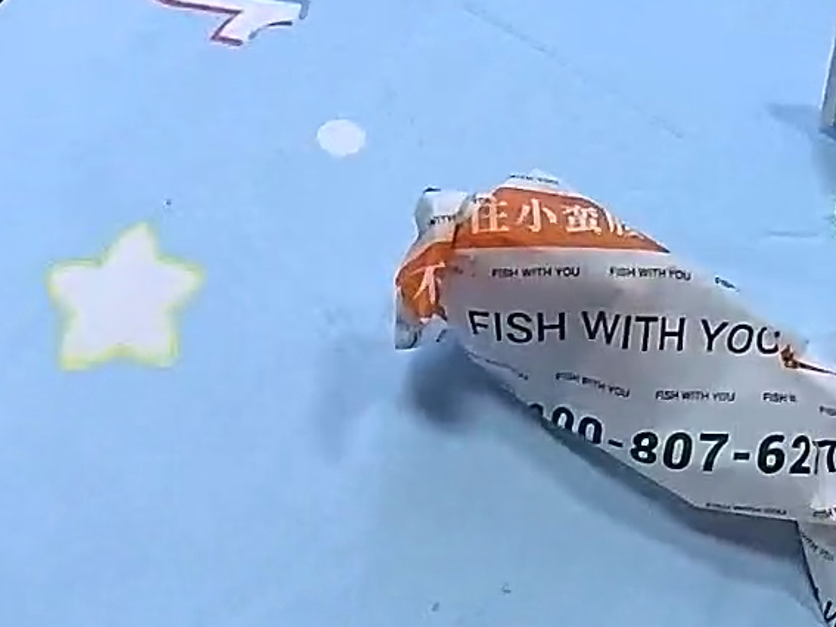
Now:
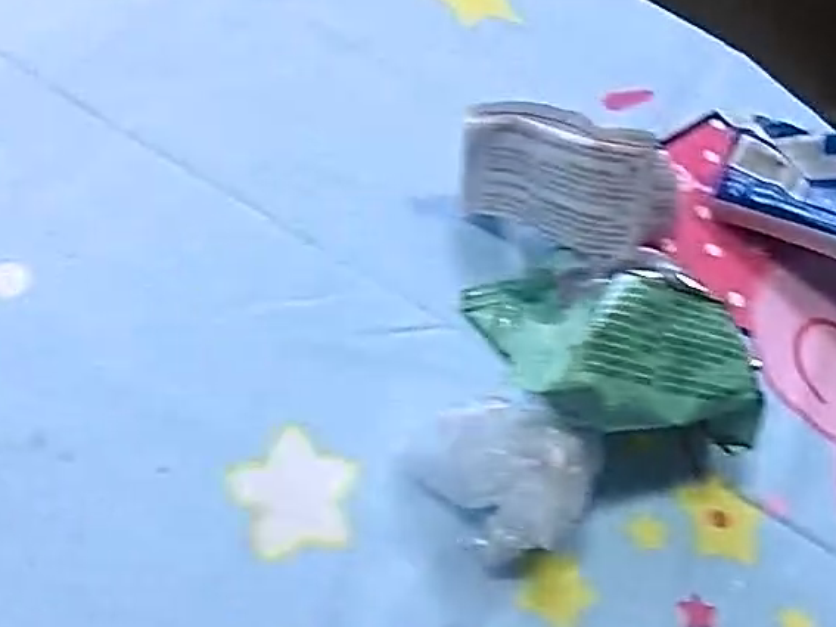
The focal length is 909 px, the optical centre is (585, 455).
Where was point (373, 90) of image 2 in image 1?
out of view
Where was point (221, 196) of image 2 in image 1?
[573, 78]
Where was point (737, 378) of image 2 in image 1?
out of view
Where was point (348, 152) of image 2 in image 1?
[697, 51]
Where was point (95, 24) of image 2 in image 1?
out of view
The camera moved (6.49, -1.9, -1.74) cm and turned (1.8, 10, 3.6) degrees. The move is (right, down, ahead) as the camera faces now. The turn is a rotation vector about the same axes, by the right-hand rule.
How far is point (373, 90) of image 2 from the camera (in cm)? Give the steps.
In image 1: out of view, so can't triangulate
Estimated depth ≈ 32.7 cm
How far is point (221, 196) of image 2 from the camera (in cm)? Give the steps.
In image 1: (573, 78)
Lens distortion: too large to triangulate
Estimated depth ≈ 27.6 cm
